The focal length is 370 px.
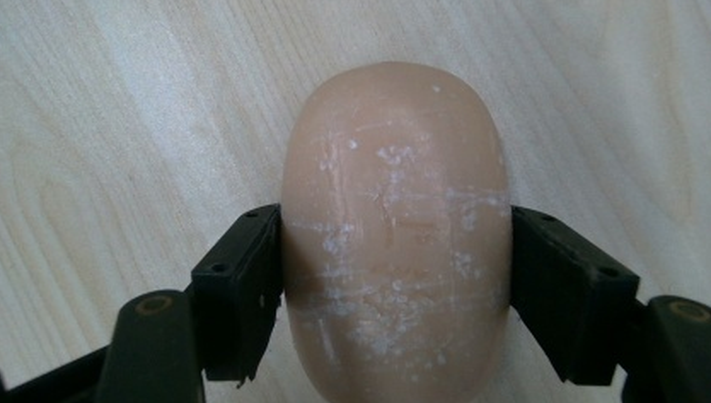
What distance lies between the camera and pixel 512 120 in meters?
0.109

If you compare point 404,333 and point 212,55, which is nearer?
point 404,333

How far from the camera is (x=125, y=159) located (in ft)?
0.365

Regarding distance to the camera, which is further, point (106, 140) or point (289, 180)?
point (106, 140)

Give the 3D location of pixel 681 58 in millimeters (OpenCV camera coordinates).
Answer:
(95, -41, 107)

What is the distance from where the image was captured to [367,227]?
0.236ft

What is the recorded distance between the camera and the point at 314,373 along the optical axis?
8.0 centimetres

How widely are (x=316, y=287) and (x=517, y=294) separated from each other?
0.047 metres

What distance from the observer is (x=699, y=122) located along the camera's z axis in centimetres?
10.8

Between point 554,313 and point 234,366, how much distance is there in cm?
6.2

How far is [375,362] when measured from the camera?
2.89 inches

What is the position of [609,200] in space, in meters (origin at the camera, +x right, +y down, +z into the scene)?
(0.076, 0.000, 0.110)

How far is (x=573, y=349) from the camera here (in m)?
0.068

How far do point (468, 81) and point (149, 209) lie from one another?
103mm

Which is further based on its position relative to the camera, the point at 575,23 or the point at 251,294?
the point at 575,23

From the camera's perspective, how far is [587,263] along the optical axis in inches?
2.59

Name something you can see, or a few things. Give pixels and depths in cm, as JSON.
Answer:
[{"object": "pale beige soap bar", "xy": [398, 192], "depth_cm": 7.1}]

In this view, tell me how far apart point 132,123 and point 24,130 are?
32 millimetres
